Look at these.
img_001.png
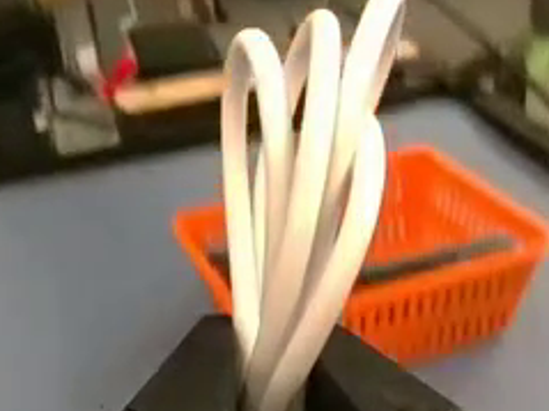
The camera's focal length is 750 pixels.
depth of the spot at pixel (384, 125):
61cm
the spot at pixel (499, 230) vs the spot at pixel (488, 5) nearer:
the spot at pixel (499, 230)
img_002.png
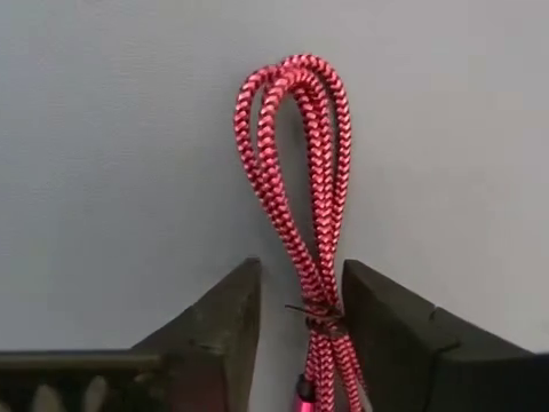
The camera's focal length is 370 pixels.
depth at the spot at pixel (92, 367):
3cm
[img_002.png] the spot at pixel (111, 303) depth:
10cm
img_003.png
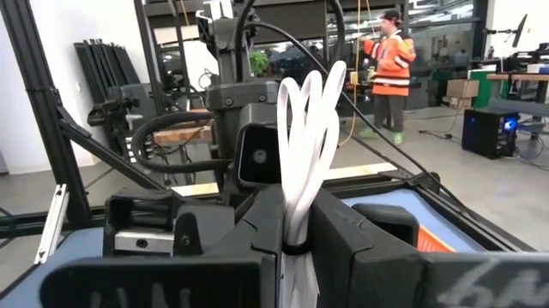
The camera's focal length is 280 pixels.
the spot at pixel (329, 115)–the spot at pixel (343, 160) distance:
317cm
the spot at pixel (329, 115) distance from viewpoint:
10cm
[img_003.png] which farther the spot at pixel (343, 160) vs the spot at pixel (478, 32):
the spot at pixel (478, 32)
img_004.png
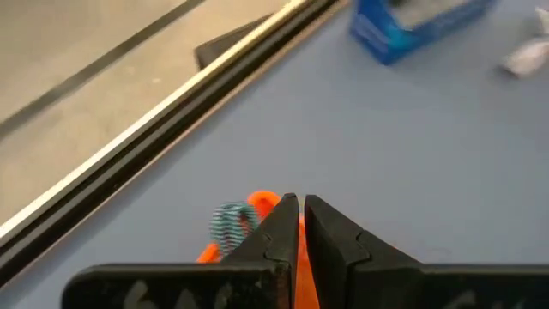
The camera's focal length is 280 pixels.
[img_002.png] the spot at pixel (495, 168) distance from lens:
11cm
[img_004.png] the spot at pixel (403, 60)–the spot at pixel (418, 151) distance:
13cm
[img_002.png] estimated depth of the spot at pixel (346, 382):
11cm
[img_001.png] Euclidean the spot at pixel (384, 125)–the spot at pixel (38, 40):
27cm
